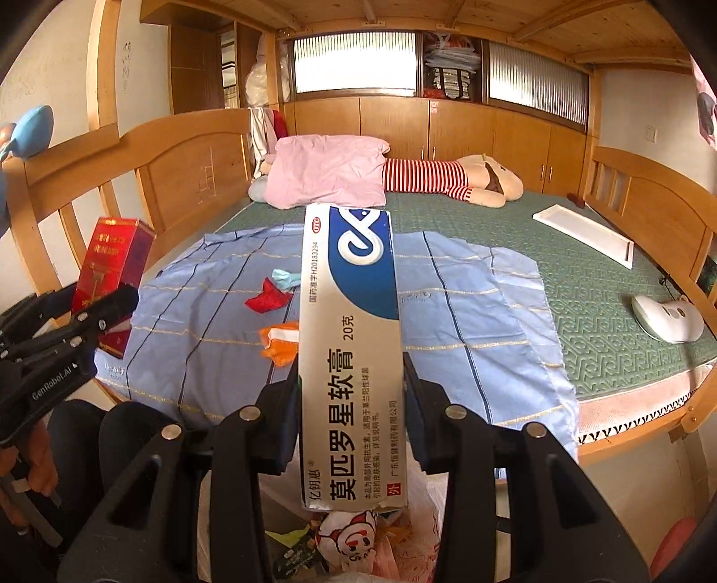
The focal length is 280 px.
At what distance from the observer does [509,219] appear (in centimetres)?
93.9

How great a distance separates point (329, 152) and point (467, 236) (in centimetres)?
69.8

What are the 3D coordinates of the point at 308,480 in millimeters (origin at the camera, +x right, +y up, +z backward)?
(-18, -74, -88)

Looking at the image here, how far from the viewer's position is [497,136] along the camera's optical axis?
1.23m

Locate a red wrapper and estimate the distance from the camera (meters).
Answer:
[268,299], 0.541 meters

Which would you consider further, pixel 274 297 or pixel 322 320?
pixel 274 297

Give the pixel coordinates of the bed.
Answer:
(598, 321)

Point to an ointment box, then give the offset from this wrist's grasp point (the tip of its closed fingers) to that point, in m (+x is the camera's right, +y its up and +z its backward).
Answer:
(352,358), offset (-0.002, 0.009, 0.020)

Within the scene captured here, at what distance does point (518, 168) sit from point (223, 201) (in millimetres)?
1582

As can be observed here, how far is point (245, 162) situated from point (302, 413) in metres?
1.31

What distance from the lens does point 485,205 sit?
104.9 centimetres

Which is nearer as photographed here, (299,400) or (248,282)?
(299,400)

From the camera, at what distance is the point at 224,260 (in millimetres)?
708

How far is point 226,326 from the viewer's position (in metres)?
0.50

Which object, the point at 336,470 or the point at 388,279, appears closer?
the point at 336,470

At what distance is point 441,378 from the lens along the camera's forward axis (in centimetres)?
39.6

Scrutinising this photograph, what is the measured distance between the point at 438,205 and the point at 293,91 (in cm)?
114.0

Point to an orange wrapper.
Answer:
(280, 343)

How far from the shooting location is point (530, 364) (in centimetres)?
39.3

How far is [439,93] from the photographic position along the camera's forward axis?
1.25 meters

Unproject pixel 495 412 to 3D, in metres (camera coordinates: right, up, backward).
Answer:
(0.206, -0.176, -0.337)
